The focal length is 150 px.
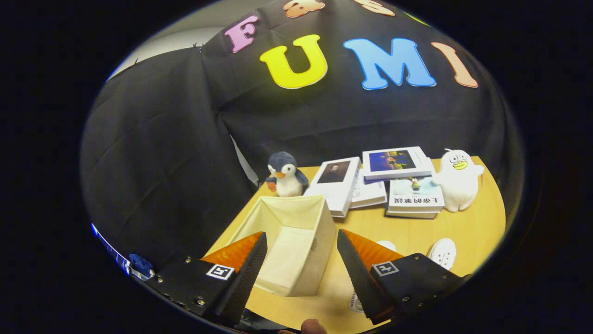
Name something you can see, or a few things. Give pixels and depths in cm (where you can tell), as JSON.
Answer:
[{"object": "white shoe", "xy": [443, 253]}, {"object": "white duck-like plush", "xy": [457, 178]}, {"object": "wooden table", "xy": [417, 231], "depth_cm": 30.9}, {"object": "penguin plush", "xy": [285, 175], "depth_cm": 54.4}, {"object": "cream fabric storage box", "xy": [296, 241], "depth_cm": 44.8}]

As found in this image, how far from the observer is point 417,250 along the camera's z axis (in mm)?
259

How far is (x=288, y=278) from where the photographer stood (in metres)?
0.329

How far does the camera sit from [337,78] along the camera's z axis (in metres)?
0.551

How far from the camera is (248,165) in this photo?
1244 millimetres

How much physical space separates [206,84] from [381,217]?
1373 mm

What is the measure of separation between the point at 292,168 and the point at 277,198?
16.8cm

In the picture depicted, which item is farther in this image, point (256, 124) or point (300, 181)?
point (256, 124)

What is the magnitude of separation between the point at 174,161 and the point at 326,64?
1.032 m

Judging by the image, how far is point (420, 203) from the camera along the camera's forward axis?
0.314 metres

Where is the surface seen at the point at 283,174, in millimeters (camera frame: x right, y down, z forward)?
(-61, 7, 537)

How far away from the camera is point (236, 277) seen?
63mm

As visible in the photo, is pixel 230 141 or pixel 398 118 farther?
pixel 230 141

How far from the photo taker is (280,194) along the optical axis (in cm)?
62.1

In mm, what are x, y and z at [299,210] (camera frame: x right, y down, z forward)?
(-4, 118, 407)

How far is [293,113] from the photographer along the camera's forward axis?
768 mm

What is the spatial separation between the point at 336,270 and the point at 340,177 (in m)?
0.354
